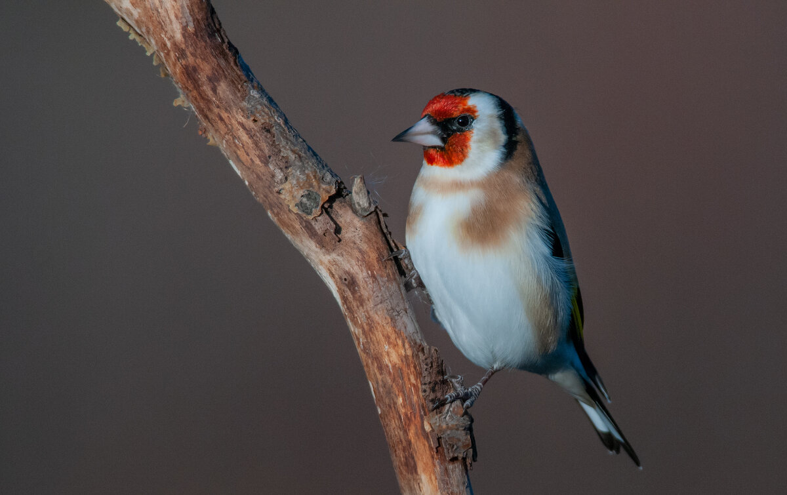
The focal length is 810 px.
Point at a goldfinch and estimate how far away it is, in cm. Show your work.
Location: (500, 252)
Edges: (437, 95), (638, 463)
Size in pixels = √((638 − 437)² + (463 − 95)²) = 419 px
True size ≈ 11.6 cm
Depth = focal length × true size / size in pixels = 810 × 11.6 / 419 = 22.4 cm
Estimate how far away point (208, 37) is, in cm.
20.5
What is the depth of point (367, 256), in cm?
21.3
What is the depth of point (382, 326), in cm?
21.0
